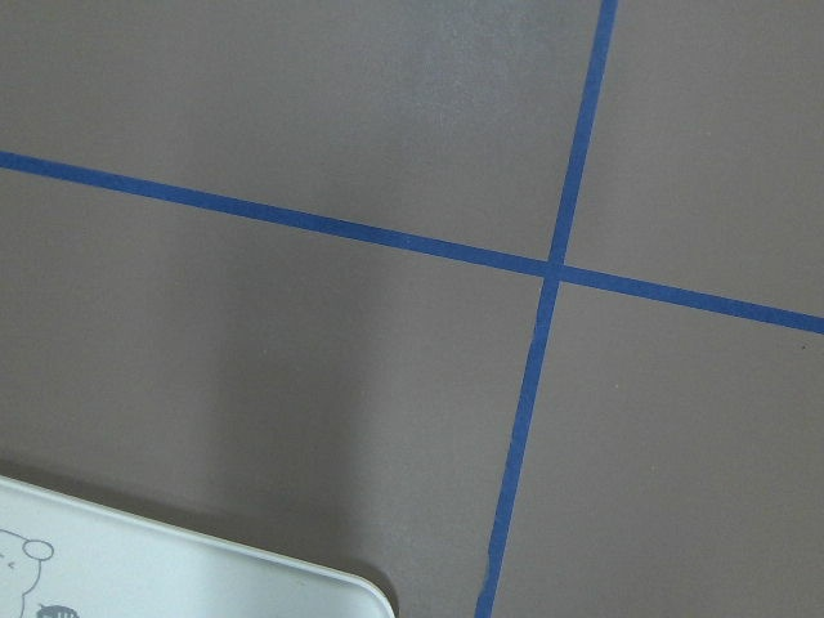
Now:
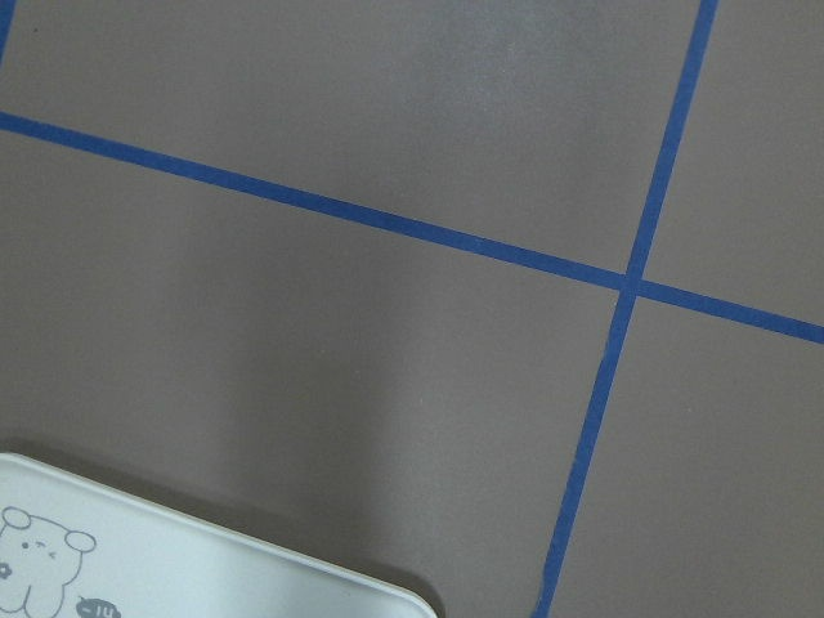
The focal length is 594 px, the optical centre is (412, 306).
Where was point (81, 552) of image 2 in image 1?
[40, 561]
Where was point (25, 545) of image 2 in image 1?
out of view
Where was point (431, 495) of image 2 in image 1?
[378, 482]
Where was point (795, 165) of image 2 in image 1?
[698, 151]
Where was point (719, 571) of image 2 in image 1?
[655, 537]
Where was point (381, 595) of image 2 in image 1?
[339, 584]
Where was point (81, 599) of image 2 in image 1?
[41, 607]
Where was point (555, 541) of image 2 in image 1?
[498, 519]
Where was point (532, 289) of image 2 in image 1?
[461, 280]
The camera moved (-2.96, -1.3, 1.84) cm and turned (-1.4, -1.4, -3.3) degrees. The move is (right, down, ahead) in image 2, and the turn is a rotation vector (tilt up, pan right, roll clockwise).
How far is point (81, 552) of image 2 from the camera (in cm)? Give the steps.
In image 1: (40, 561)
Lens distortion: small
With the camera's turn undone = (40, 561) rotated by (1.4, 1.4, 3.3) degrees = (50, 520)
Parallax in y = 520 - 552 = -32 px
Pixels from centre = 520 - 306 = 214 px
Depth = (focal length * move down - pixels from centre * move ahead) / parallax = (594 * (-1.3) - 214 * 1.84) / (-32) = (-772.2 - 393.76) / (-32) = -1165.96 / (-32) = 36.4 cm
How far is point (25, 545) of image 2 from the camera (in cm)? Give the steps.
In image 1: out of view, so can't triangulate
Estimated depth ≈ 35.8 cm
